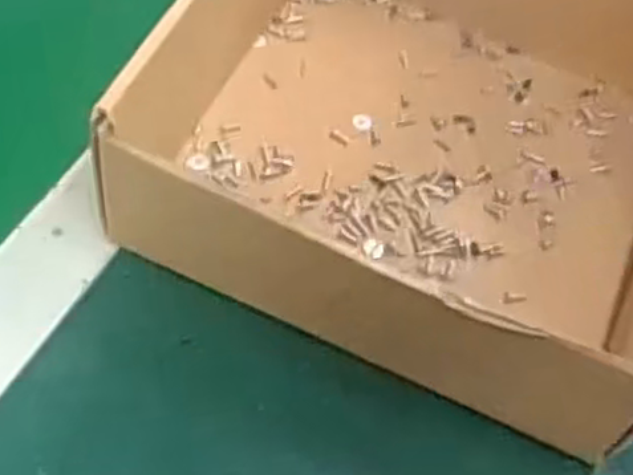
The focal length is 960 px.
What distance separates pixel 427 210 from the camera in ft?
1.316

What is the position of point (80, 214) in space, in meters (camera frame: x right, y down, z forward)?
(-0.095, -0.009, 0.376)

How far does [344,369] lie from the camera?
358 mm

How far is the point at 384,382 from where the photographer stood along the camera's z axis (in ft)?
1.177

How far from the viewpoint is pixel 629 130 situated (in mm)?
436

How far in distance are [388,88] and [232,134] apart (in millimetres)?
78

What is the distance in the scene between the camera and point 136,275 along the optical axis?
36.2 cm

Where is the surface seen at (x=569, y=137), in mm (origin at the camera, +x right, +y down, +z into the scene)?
(110, -45, 434)

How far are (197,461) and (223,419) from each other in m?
0.018

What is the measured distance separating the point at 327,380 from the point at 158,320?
65mm

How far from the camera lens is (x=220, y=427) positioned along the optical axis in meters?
0.336

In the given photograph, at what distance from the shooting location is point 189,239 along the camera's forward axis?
1.186ft

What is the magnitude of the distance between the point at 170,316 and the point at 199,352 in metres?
0.018

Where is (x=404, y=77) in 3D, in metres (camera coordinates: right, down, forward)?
(0.039, -0.074, 0.442)

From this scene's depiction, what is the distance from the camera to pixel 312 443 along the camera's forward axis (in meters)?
0.338

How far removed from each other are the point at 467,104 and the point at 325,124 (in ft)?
0.219

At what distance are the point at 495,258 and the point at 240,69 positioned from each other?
14.0cm

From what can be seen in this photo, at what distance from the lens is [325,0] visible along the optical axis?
0.464 meters

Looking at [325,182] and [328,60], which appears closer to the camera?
[325,182]
